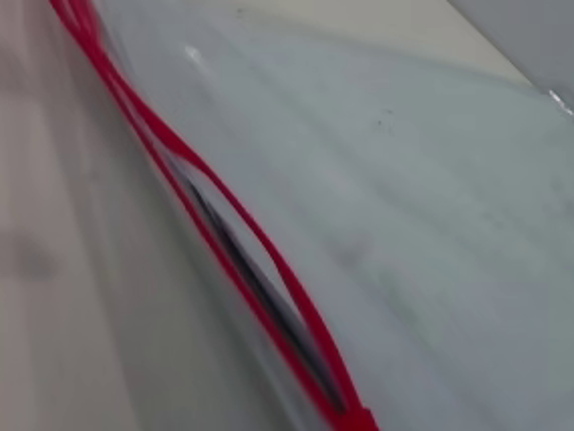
1. Depth of the zipper seen at (210, 220) from the viewer? Answer in a sentence.
From where the picture was taken, the zipper seen at (210, 220) is about 37 centimeters away.
2. Estimate the camera's range to the bag seen at (452, 282). Answer in a sentence.
The z-distance from the camera to the bag seen at (452, 282) is 40 centimeters.
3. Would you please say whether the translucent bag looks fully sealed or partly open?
Partly open
4. Report the depth value at the point at (196, 43). Answer in a sentence.
In camera coordinates, the point at (196, 43) has a depth of 42 centimeters.
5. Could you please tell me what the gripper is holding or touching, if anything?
Nothing visible; no gripper in view
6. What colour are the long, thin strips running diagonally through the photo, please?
Red
